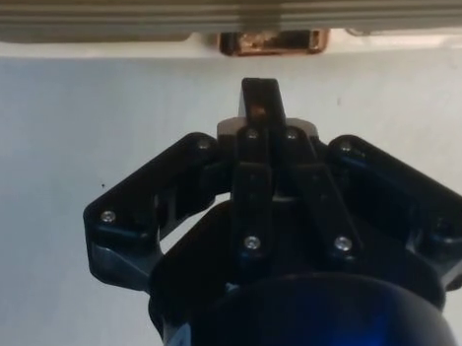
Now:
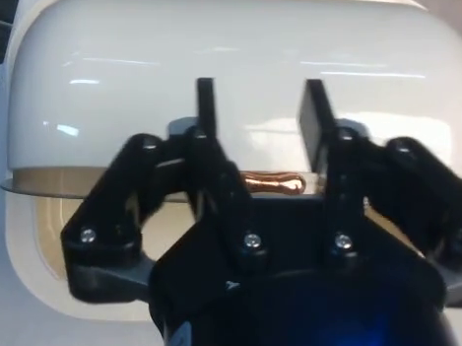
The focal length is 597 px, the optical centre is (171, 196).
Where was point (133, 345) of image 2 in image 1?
[123, 103]
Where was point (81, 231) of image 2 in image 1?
moved
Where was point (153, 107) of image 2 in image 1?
out of view
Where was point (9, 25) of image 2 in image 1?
out of view
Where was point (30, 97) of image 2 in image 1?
out of view
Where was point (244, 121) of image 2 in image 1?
out of view
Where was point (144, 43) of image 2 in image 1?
out of view
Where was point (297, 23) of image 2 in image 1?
out of view
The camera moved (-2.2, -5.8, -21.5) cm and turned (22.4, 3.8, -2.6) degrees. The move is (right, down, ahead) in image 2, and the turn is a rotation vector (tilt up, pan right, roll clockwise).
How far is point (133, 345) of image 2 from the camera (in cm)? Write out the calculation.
In image 1: (123, 103)
Lens distortion: small
Without the rotation = (123, 103) rotated by (-22.4, -3.8, 2.6) degrees = (80, 337)
Shift in x = 80 - 133 = -53 px
Pixels from centre = 80 - 171 = -91 px
Depth = (focal length * move right - pixels from centre * move ahead) / shift = (597 * (-2.2) - (-91) * (-21.5)) / (-53) = (-1313.4 - 1956.5) / (-53) = -3269.9 / (-53) = 61.7 cm
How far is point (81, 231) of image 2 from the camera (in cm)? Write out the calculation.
In image 1: it moved, so can't triangulate
Depth ≈ 16.5 cm
